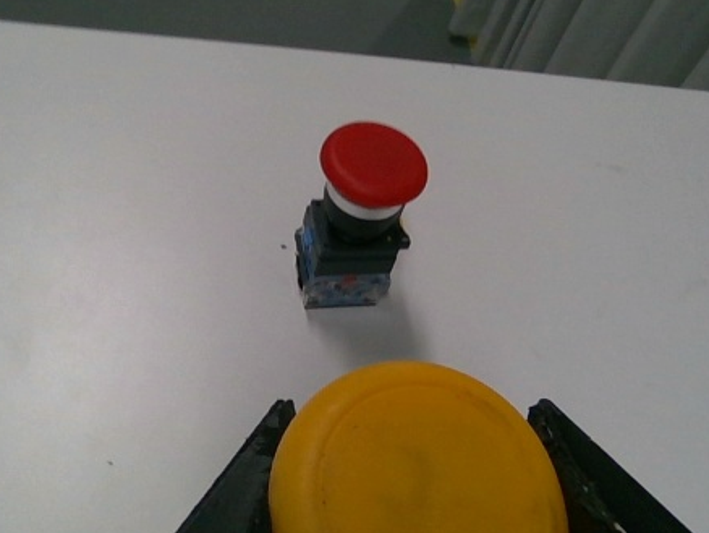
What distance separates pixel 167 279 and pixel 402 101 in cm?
17.3

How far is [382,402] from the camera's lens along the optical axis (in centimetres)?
8.2

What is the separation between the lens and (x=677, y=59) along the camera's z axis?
942mm

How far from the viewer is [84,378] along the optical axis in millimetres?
231

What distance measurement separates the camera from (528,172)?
0.350m

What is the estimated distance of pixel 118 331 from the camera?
244mm

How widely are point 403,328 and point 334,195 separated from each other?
0.076m

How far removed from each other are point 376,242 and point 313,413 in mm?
167

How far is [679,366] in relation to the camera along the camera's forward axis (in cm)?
29.5

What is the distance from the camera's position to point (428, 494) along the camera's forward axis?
0.075 meters

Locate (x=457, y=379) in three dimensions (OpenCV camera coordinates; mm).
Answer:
(14, 15, 86)

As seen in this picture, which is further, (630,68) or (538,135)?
(630,68)

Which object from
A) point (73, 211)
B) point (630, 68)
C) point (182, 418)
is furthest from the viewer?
point (630, 68)

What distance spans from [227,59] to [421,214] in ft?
0.455

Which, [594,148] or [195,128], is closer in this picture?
[195,128]

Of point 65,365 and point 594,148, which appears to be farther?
point 594,148

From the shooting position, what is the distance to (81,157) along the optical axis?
290mm

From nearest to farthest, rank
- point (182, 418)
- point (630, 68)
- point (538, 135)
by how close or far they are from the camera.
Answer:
point (182, 418) → point (538, 135) → point (630, 68)

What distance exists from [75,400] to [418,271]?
15.2 cm

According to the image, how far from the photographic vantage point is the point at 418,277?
291mm

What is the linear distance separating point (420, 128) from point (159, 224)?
152 millimetres

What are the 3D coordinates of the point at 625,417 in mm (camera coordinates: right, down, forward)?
(115, 64, 273)

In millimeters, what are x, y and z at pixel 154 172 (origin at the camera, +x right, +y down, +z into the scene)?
(-91, -43, 293)
